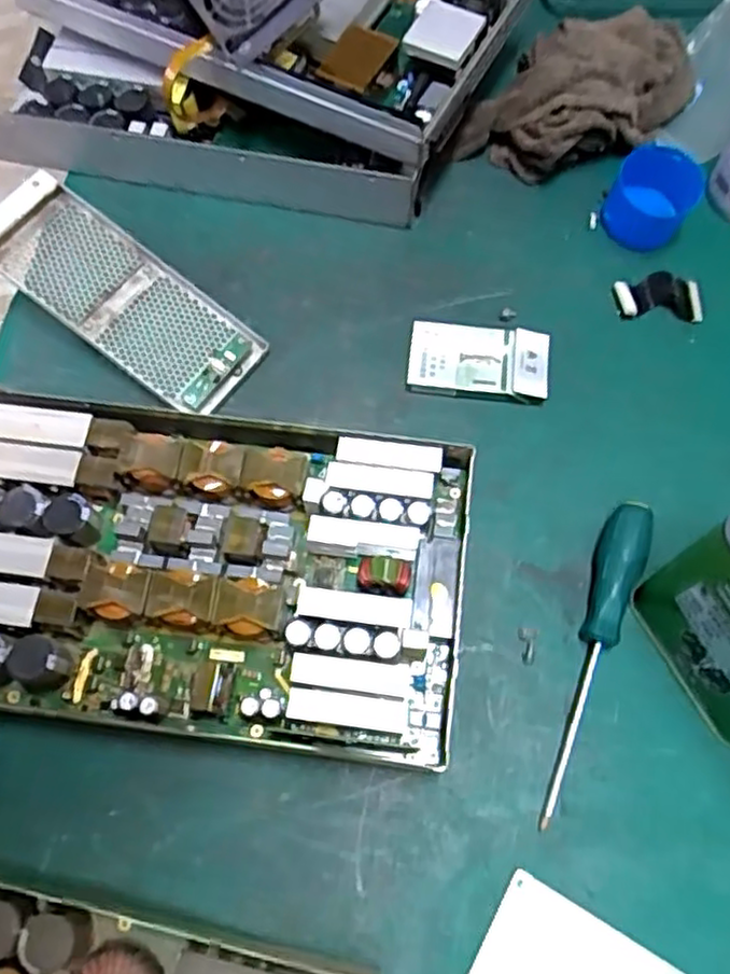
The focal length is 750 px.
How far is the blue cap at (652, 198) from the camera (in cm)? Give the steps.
Edge pixels: (685, 153), (619, 245)
Real size parallel to the image plane: about 9.2 cm
Size in pixels = sqrt((685 - 619)^2 + (245 - 153)^2) = 113 px
Depth = focal length * real size / size in pixels = 750 * 9.2 / 113 = 61.1 cm
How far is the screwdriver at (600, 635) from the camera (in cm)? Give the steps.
Edge pixels: (628, 502), (546, 828)
Real size parallel to the image plane: about 21.4 cm
Size in pixels = sqrt((628 - 546)^2 + (828 - 502)^2) = 336 px
Depth = focal length * real size / size in pixels = 750 * 21.4 / 336 = 47.8 cm
